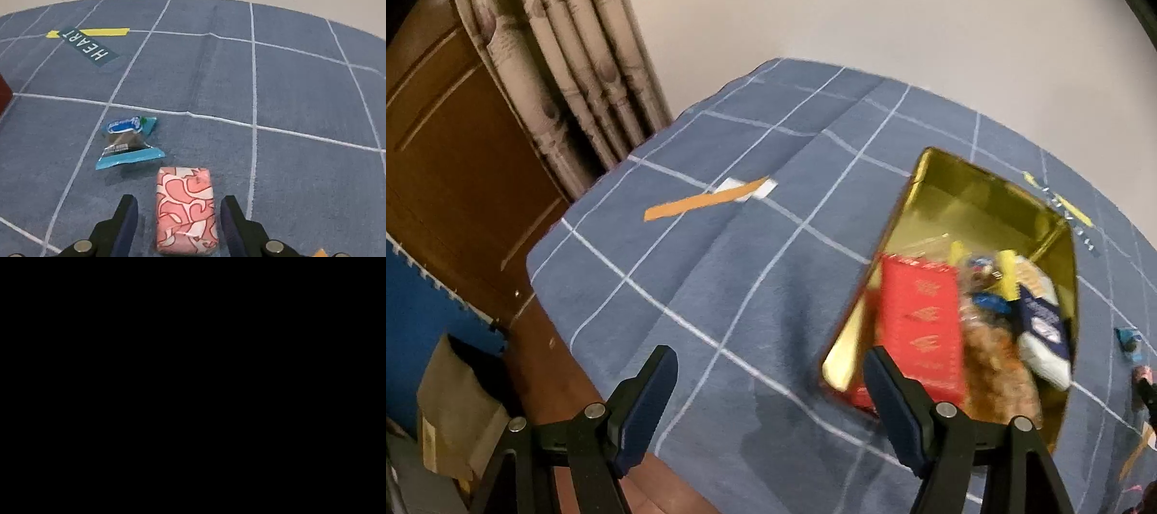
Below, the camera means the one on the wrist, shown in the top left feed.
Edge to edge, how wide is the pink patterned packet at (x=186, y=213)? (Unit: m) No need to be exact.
Best guess: 0.03 m.
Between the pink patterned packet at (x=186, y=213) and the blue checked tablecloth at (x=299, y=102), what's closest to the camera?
The pink patterned packet.
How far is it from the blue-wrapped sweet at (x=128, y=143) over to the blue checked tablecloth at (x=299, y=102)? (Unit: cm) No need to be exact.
Best guess: 15 cm.
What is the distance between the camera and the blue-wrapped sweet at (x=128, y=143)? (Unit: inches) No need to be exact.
The camera is 6 in from the blue-wrapped sweet at (x=128, y=143).
